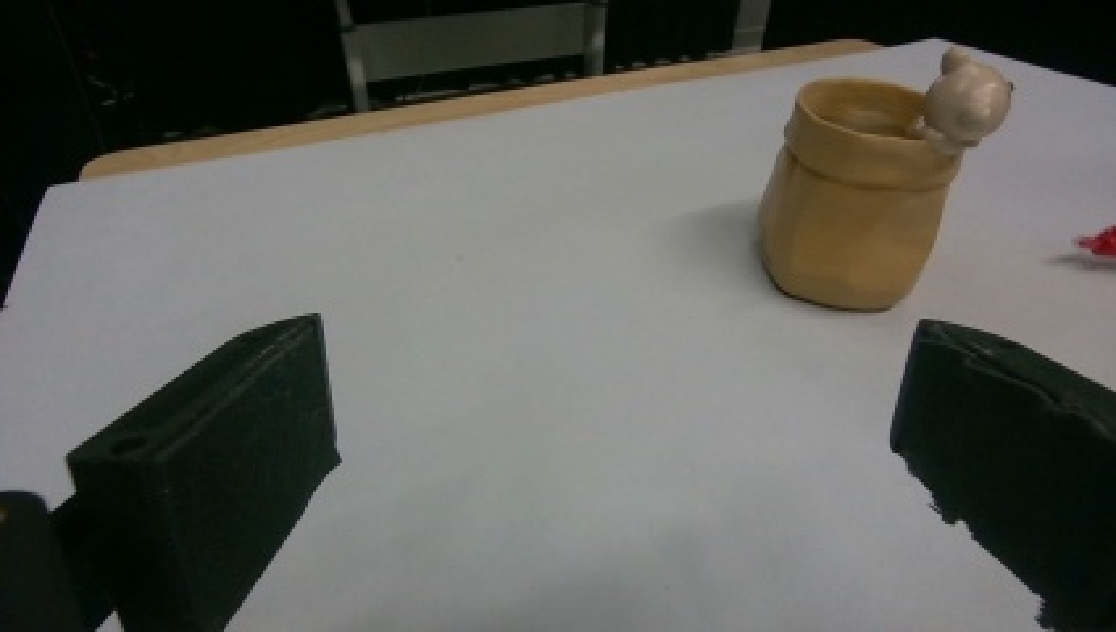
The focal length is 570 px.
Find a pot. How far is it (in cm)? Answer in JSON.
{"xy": [854, 198], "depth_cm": 22.8}
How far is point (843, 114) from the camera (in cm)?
27.6
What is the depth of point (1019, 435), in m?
0.07
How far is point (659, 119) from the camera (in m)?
0.43
